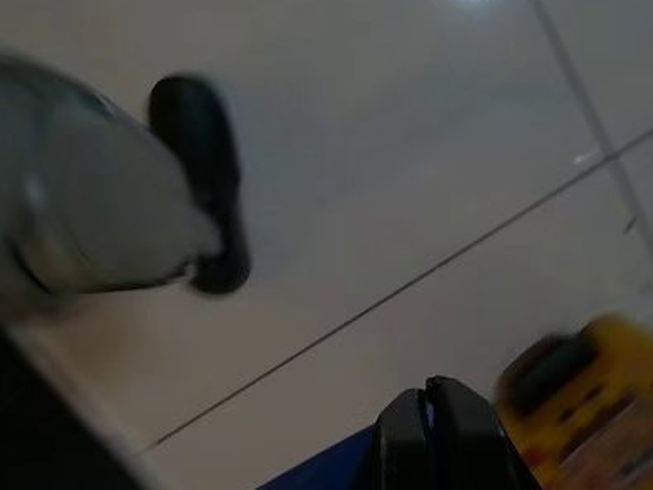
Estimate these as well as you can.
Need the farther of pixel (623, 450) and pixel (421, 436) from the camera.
Pixel (623, 450)
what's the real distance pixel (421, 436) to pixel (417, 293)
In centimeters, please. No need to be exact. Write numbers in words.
Fifty-six centimetres
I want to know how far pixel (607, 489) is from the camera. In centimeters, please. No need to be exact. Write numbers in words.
Forty-four centimetres
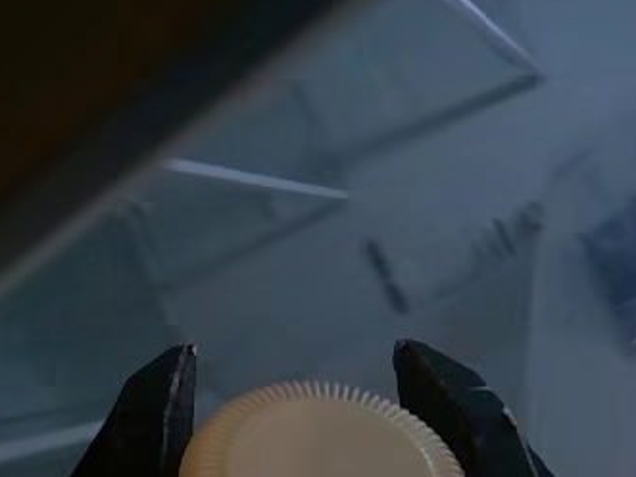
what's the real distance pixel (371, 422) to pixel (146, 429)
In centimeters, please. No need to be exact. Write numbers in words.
Two centimetres
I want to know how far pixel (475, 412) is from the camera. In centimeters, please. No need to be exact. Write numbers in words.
Nine centimetres
